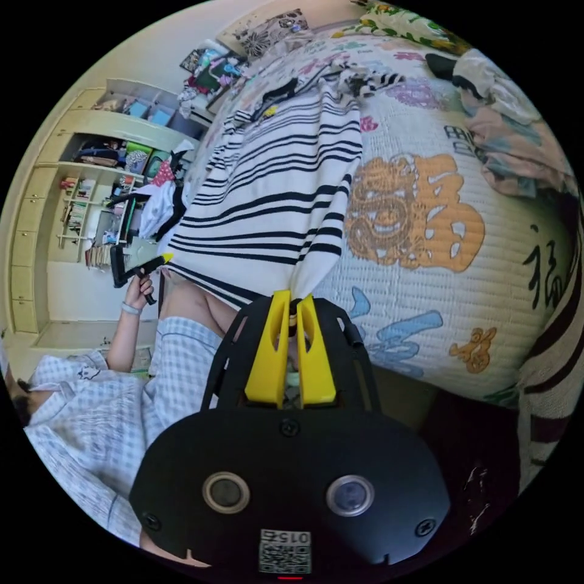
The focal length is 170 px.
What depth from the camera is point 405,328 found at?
6.58 inches

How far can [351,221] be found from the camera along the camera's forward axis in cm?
20.7

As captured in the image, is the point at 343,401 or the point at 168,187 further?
the point at 168,187

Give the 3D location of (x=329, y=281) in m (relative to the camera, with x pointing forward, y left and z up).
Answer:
(0.225, -0.053, 0.020)

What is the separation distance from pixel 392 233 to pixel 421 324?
11.1 centimetres

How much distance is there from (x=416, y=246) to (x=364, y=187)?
108mm

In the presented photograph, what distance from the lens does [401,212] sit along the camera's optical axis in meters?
0.166

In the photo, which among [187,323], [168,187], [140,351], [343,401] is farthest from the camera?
[140,351]

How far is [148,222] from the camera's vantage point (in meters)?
0.603

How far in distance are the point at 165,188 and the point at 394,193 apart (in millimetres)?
887

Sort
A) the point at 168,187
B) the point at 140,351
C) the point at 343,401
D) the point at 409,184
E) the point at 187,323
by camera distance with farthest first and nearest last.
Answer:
the point at 140,351
the point at 168,187
the point at 187,323
the point at 409,184
the point at 343,401

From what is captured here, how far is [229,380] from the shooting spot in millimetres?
64

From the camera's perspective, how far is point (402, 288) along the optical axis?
168 mm

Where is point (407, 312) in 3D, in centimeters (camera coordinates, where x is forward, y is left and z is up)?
(16.4, -13.3, -1.8)

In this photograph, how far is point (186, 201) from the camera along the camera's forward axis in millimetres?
661

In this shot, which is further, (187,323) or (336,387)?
(187,323)

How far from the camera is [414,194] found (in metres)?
0.153

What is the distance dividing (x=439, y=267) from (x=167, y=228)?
1.001 m

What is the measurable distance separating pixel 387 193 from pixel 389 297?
0.442ft

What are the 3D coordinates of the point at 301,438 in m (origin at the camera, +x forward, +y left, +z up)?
(0.041, -0.004, -0.043)

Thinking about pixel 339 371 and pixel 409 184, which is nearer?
pixel 339 371

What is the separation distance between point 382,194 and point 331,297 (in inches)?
6.12

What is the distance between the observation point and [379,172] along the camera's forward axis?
0.584 feet
